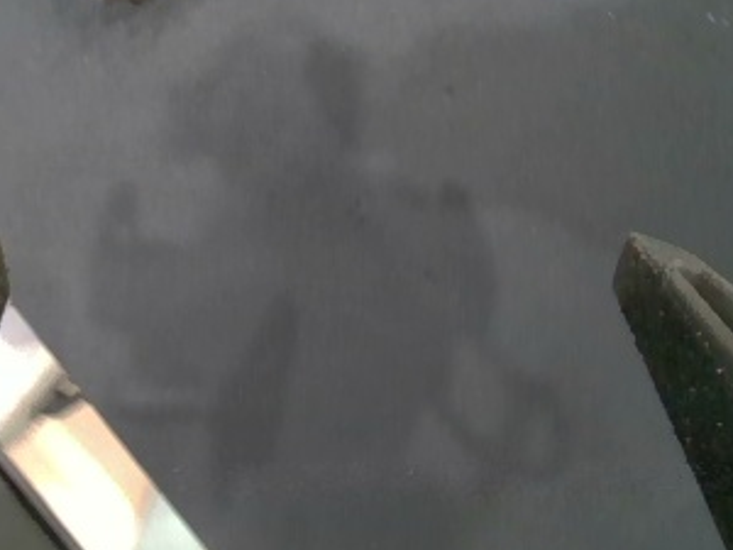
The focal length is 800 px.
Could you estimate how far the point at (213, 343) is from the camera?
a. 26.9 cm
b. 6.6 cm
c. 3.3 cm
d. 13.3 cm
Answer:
a
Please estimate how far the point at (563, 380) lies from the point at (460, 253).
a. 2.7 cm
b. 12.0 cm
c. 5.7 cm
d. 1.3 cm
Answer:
c
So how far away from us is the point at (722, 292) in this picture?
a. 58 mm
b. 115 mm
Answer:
b
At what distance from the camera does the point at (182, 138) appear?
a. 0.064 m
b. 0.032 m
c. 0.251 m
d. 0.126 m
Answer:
c
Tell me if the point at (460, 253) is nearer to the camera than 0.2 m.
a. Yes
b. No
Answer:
b
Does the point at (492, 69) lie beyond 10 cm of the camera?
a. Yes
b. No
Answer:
a
